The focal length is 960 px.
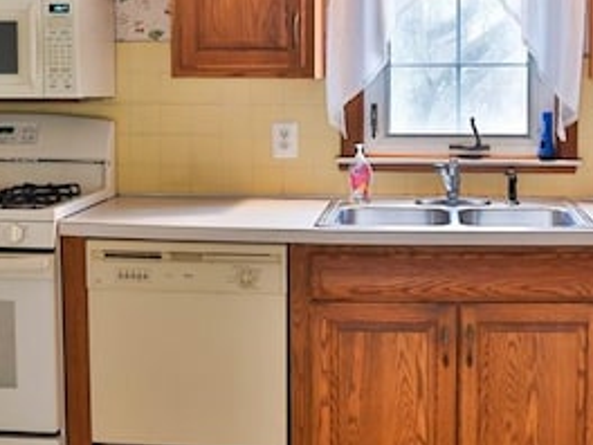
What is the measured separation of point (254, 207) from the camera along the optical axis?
3.13 m

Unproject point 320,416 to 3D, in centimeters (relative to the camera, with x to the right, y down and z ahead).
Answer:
(7, 56, 286)

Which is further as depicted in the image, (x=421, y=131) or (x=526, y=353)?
(x=421, y=131)

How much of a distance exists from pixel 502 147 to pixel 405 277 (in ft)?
2.64

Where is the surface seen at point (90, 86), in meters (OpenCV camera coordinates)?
(-0.67, -0.44, 3.14)

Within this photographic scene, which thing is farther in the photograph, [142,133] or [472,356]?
[142,133]

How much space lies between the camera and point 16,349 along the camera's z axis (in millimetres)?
2929

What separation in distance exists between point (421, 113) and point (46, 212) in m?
1.32

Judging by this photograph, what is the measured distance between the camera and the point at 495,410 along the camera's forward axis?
279cm

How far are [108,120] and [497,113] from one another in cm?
136

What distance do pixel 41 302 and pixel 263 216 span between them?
2.29ft

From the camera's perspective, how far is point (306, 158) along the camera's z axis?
3350mm

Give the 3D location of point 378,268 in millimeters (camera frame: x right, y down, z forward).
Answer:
(236, 130, 2763)

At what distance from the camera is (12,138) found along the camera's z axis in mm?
3403

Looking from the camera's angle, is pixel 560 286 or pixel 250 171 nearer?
pixel 560 286

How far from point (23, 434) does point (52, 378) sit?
0.20m

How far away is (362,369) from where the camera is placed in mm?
2818

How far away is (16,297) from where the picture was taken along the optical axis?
2.90m

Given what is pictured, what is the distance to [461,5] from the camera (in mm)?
3262

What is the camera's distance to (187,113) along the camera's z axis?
338 centimetres

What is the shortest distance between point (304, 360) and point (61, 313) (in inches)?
29.1
